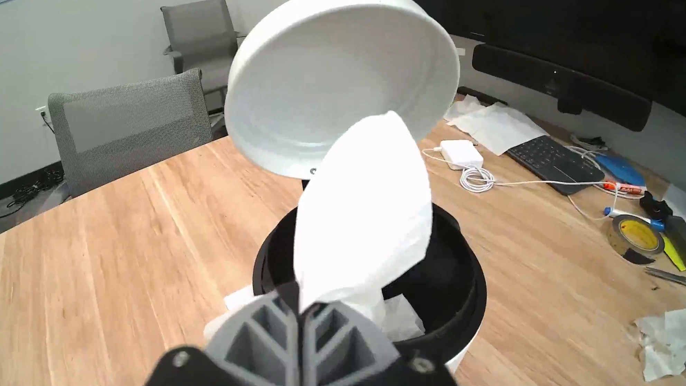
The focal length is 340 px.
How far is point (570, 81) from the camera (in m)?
0.681
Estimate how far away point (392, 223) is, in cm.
12.3
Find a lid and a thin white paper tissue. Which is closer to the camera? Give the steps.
Lid: at (339, 55), depth ~ 24.4 cm
Thin white paper tissue: at (364, 222), depth ~ 12.4 cm
Depths: 12.4 < 24.4
Closer: thin white paper tissue
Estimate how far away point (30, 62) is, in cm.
183.9
